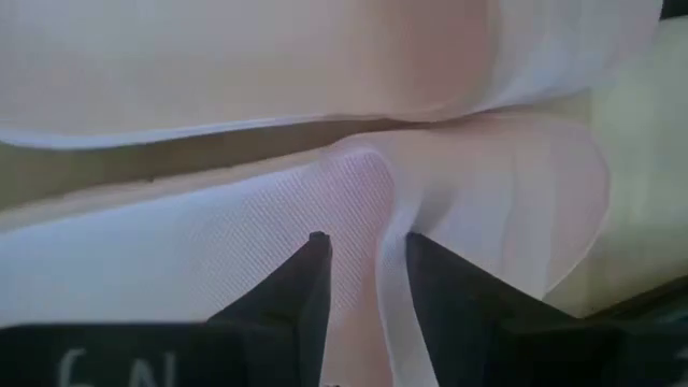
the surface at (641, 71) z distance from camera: 0.183 metres
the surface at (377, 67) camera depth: 0.140 metres
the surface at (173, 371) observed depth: 0.036 metres
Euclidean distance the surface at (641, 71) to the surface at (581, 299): 0.129 metres
